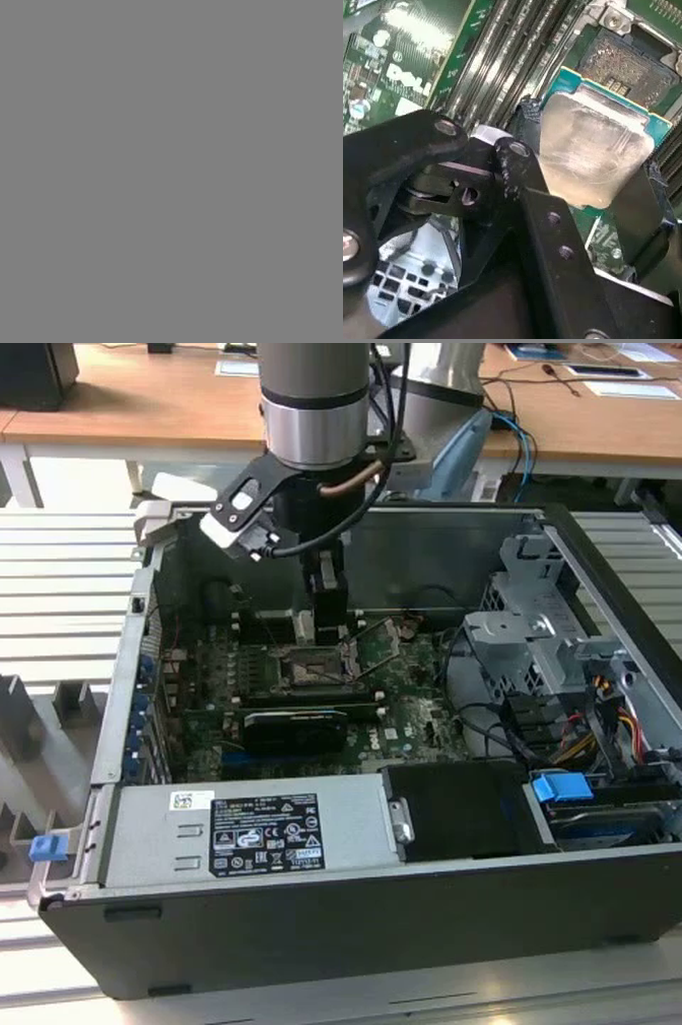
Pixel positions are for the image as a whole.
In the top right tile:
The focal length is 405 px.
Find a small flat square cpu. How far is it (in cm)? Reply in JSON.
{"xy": [591, 144], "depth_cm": 14.0}
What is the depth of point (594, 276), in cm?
7.7
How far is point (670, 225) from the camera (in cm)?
12.5
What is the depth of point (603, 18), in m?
0.196
